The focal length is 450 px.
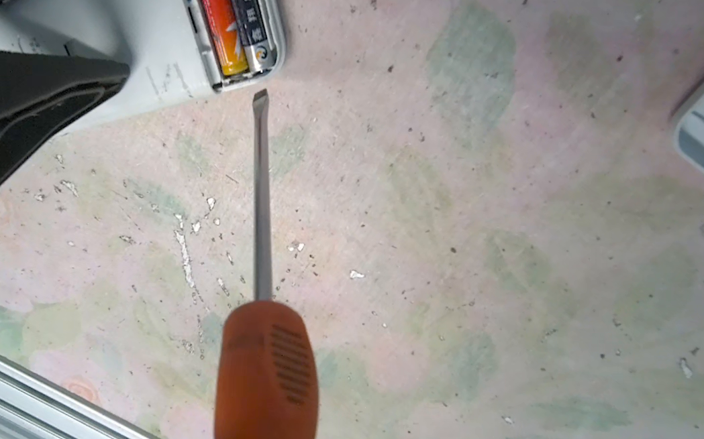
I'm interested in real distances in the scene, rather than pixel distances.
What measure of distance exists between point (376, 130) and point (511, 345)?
0.121 metres

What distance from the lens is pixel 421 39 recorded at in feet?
0.580

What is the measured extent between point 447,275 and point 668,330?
0.310 feet

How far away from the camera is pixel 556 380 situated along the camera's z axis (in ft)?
0.814

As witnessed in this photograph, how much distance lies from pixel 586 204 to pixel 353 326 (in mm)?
113

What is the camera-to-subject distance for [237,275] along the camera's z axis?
228mm

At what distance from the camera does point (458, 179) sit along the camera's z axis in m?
0.202

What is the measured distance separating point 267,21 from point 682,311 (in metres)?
0.207

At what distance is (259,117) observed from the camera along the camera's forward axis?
18.1cm

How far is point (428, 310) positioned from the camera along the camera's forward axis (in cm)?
23.2

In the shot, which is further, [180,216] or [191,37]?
[180,216]

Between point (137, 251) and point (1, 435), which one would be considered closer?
point (137, 251)

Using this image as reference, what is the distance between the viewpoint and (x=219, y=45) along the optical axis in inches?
6.56

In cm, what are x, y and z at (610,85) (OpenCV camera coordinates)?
(8.8, -4.5, 18.4)

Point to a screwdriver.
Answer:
(266, 389)

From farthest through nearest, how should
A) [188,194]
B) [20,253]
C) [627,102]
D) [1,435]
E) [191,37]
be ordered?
[1,435], [20,253], [188,194], [627,102], [191,37]

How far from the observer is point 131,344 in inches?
10.06

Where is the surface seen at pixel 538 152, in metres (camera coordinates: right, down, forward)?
(0.069, -0.024, 0.196)
